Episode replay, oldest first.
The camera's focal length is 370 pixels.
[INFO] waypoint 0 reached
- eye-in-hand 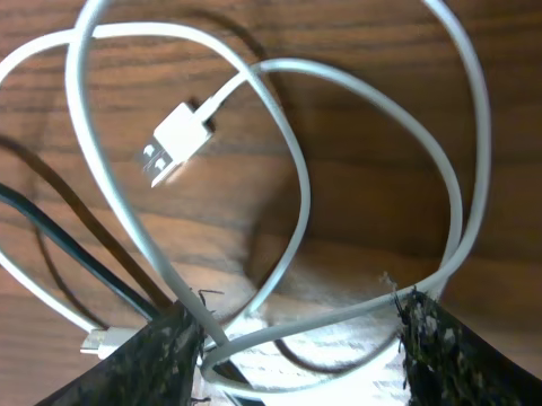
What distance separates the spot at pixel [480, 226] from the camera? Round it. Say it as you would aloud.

ten centimetres

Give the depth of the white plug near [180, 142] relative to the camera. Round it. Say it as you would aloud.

twelve centimetres

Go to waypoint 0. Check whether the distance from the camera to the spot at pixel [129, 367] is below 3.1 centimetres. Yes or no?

no

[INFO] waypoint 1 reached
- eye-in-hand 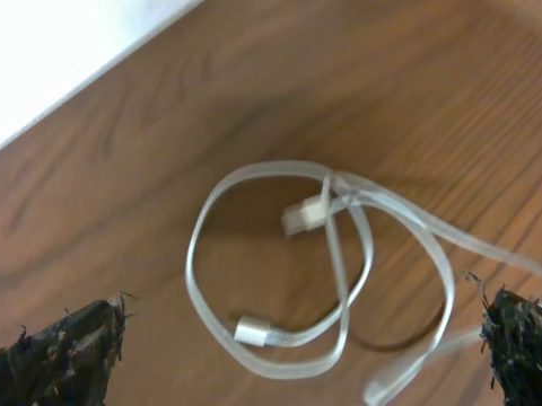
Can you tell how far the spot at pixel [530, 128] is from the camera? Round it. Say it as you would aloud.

twenty-one centimetres

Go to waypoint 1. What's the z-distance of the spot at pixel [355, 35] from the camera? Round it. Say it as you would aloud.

twenty-five centimetres

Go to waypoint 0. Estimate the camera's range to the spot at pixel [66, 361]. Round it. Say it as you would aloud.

fifteen centimetres

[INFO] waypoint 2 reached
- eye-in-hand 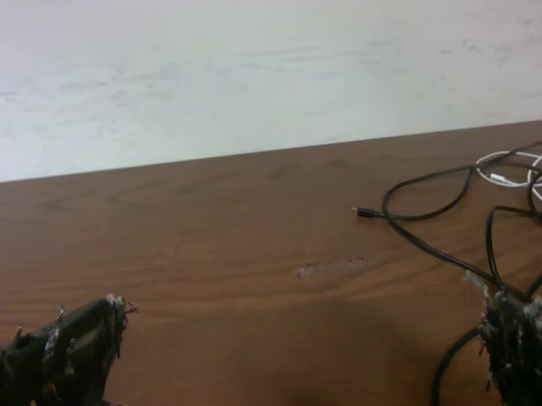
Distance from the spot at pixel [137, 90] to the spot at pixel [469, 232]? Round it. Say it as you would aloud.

fifty centimetres

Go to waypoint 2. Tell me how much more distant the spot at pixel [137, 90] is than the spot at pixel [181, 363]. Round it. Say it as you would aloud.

twenty-eight centimetres

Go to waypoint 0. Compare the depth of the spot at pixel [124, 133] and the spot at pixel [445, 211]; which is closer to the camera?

the spot at pixel [445, 211]

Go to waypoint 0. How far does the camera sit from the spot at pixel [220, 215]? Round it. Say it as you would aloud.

twelve centimetres

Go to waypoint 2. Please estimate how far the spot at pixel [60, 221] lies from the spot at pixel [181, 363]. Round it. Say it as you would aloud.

thirty-two centimetres

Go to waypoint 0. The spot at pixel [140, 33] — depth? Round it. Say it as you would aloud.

twelve centimetres

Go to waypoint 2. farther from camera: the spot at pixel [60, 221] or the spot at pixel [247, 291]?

the spot at pixel [60, 221]

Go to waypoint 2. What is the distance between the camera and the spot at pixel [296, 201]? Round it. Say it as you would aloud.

forty-seven centimetres

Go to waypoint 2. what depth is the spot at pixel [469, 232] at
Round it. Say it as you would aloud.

thirty-seven centimetres

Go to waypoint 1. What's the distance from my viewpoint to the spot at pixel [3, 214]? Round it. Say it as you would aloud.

twenty-five centimetres

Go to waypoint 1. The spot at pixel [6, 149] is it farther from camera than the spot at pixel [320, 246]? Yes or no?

yes

